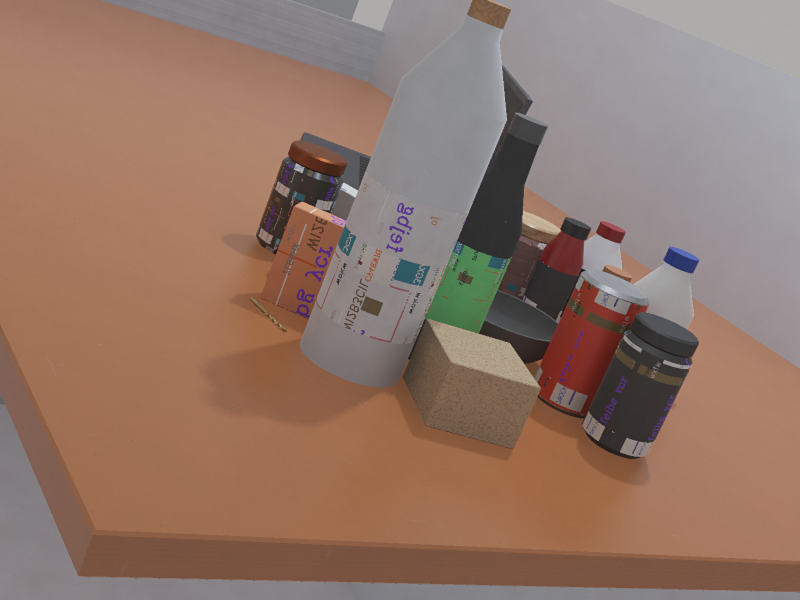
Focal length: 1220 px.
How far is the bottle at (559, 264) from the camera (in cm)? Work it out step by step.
True size ≈ 10.0 cm
Edges: (539, 309), (579, 221)
Apparent size = √((579 - 539)² + (309 - 221)²) = 97 px
Distance = focal length · true size / apparent size = 1220 · 10.0 / 97 = 125.8 cm
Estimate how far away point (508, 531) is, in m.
0.82
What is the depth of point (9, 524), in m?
2.16
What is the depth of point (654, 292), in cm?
110.5
